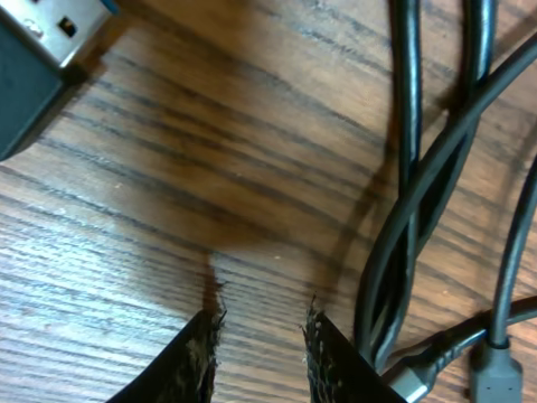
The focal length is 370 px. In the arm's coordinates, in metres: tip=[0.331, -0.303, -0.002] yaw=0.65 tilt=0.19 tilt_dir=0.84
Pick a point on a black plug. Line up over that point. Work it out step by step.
Black plug: pixel (496, 369)
Going straight down, the gripper lands at: (261, 319)
Gap right in the picture ≈ 0.072 m
Gap up in the picture ≈ -0.022 m
Picture right, in the arm's axes = (cos(yaw), sin(yaw)) = (cos(0.65), sin(0.65)) = (0.796, 0.605)
Picture up, in the arm's axes = (-sin(yaw), cos(yaw)) = (-0.605, 0.796)
Move = gap right × picture right + gap up × picture up = 0.072 × (0.796, 0.605) + (-0.022) × (-0.605, 0.796) = (0.071, 0.026) m
New position = tip + move = (0.331, -0.303) + (0.071, 0.026) = (0.402, -0.277) m
Distance to move = √(0.071² + 0.026²) = 0.076 m
Already lined up (within 0.02 m)? 0.076 ≥ 0.02, so no
